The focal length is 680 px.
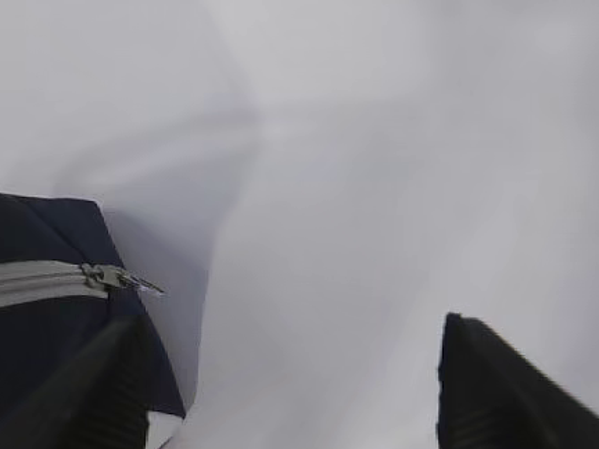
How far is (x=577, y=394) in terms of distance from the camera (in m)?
0.34

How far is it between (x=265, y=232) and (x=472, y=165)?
0.12 metres

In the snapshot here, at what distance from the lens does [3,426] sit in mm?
84

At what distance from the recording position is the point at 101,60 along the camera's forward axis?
406 mm

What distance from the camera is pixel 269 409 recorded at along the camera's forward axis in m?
0.35

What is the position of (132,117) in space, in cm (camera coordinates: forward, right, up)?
(39.7, -9.8, 6.3)

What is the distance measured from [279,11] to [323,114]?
0.07 meters

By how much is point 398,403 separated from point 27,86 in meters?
0.28

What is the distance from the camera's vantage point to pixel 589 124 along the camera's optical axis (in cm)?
35.7

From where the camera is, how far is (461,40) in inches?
14.75

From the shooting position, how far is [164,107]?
39.6 centimetres

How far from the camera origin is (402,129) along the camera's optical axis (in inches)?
14.64

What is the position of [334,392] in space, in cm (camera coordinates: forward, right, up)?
(35.1, 1.8, -8.7)

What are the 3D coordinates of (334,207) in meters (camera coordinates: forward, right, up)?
(0.371, 0.019, 0.009)

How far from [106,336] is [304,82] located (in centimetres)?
29.6

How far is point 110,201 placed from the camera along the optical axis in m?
0.39

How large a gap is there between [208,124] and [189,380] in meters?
0.14

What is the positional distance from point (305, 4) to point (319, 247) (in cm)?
14.2
